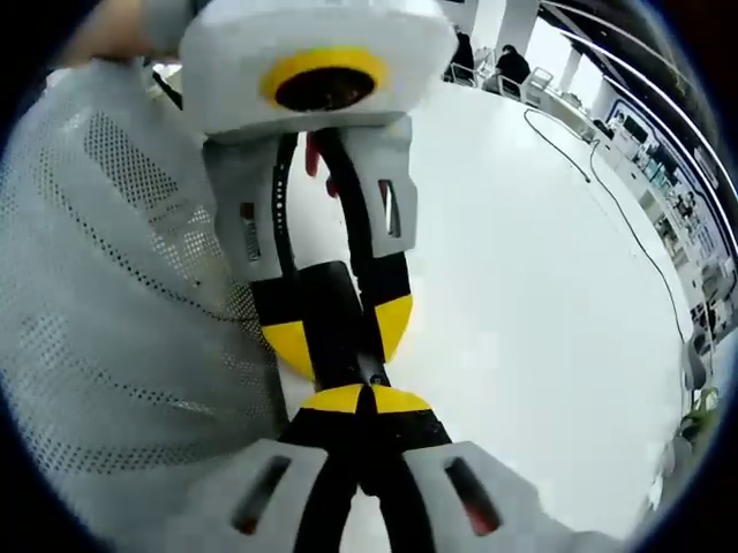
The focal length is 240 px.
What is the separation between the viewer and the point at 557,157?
36.9cm

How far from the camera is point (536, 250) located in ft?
0.681

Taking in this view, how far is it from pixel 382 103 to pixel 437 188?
19.9 centimetres

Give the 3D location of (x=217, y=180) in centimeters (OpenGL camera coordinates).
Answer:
(-5.5, 3.6, -7.2)

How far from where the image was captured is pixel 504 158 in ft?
0.989

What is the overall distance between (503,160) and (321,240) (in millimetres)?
303

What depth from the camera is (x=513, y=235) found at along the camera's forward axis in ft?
0.701

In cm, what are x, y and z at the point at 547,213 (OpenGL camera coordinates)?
(23.3, 8.1, -24.4)

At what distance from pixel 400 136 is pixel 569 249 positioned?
0.263 m

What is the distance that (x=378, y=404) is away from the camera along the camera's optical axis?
86mm

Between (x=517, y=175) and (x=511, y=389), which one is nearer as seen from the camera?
(x=511, y=389)

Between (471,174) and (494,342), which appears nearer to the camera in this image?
(494,342)

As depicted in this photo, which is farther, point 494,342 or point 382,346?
point 494,342

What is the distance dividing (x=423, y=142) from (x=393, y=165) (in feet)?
0.801

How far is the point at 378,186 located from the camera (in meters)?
0.098

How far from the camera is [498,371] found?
0.146 m

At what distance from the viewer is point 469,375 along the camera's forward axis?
144mm
